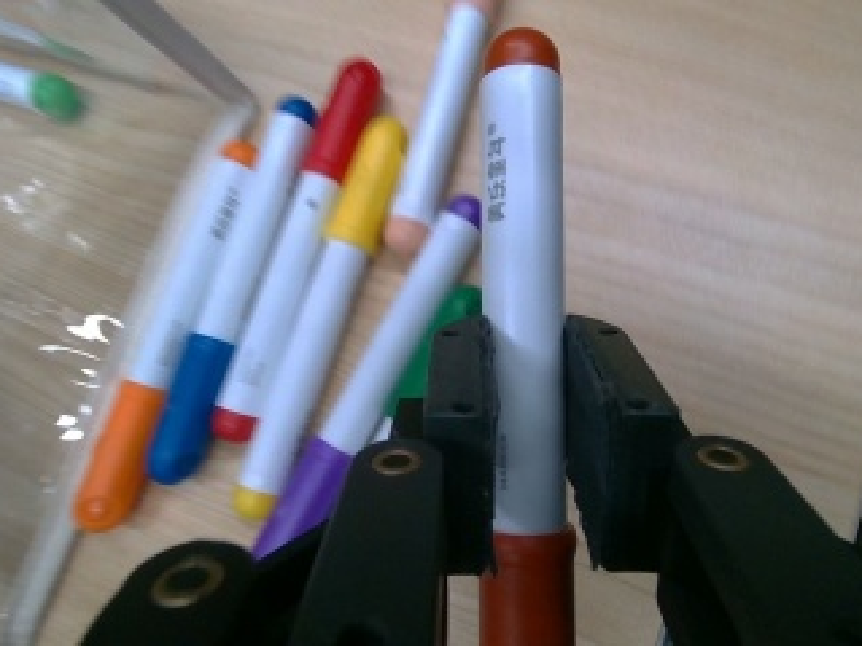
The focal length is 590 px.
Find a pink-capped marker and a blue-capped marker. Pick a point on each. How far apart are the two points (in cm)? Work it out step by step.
Pink-capped marker: pixel (467, 33), depth ≈ 20.2 cm
Blue-capped marker: pixel (181, 440), depth ≈ 18.1 cm
Gap in the image plane ≈ 16.2 cm
Depth gap = 20.2 − 18.1 = 2.1 cm
Total distance = √(gap in the image plane² + depth gap²) = √(16.2² + 2.1²) = 16.3 cm
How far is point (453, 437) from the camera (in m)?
0.076
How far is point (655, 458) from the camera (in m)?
0.076
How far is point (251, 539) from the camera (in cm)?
18.4
